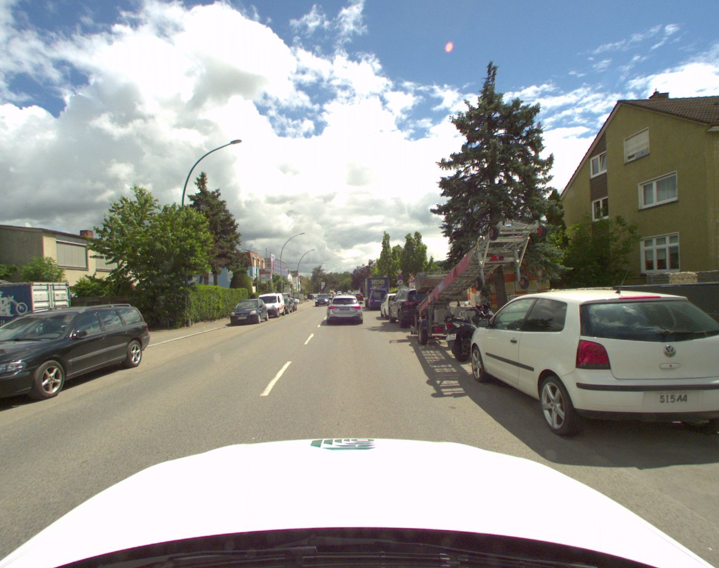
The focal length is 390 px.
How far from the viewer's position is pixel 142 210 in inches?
762

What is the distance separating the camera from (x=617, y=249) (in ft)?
61.8

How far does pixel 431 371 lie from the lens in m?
7.49

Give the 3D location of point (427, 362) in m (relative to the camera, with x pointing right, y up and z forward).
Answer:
(1.45, -1.69, 8.57)

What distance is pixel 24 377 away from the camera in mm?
5493

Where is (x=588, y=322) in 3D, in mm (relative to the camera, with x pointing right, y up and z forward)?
(2222, -382, 3949)

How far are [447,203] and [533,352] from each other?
16168 mm

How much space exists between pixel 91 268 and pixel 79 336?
80.1 feet

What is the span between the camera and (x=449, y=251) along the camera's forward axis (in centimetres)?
2213

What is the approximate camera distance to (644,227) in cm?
2099

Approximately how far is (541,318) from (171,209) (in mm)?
21388

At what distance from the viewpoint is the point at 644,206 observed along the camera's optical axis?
21.1 metres

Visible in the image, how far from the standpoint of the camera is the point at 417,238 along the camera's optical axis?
2135 inches

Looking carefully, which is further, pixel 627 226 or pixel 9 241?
pixel 9 241

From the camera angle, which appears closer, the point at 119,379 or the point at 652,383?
the point at 652,383

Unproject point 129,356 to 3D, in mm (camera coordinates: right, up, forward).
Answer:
(-5223, -1629, 8471)

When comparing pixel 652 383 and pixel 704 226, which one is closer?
pixel 652 383

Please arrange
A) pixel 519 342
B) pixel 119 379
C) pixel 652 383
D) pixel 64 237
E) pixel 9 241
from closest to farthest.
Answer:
pixel 652 383 < pixel 519 342 < pixel 119 379 < pixel 9 241 < pixel 64 237

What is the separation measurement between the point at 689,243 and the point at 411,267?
35.0m

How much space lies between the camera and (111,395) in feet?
20.1

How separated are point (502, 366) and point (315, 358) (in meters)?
4.73

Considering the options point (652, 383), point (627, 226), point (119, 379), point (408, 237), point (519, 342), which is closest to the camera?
point (652, 383)

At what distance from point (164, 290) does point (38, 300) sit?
556cm
